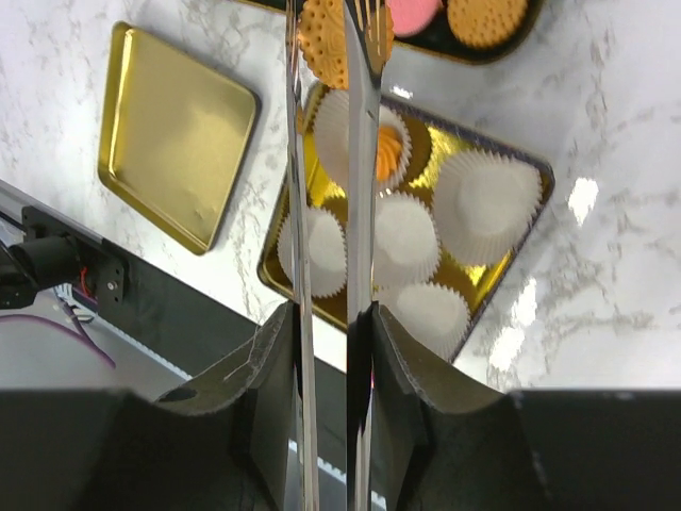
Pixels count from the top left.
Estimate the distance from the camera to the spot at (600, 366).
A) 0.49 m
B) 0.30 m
B

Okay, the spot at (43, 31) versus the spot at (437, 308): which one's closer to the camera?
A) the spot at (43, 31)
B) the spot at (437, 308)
B

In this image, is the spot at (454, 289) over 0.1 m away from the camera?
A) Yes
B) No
A

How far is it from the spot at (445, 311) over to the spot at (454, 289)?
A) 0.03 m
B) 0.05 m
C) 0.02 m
C

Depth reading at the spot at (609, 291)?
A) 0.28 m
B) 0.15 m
A

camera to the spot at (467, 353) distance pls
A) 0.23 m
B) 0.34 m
B

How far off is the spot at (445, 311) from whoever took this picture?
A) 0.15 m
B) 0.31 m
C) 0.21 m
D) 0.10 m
B

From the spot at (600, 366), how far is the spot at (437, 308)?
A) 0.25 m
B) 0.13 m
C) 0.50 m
B

